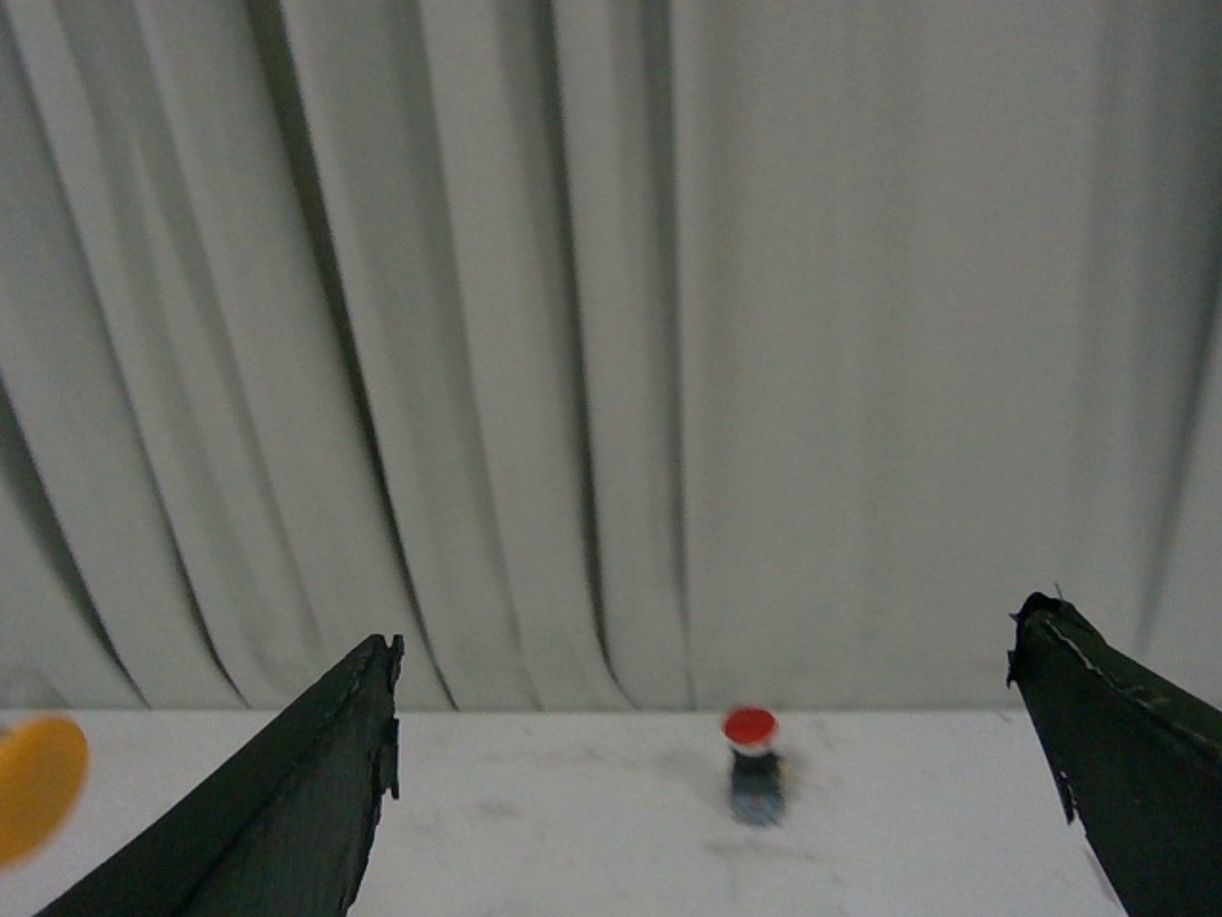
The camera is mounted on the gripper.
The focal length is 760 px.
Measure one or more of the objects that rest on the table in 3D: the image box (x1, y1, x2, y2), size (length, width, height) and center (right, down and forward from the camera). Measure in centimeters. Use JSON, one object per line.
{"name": "small jar with red lid", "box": [722, 707, 785, 825], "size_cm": [3.7, 2.7, 7.6], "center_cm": [10.1, 22.0, 53.2]}

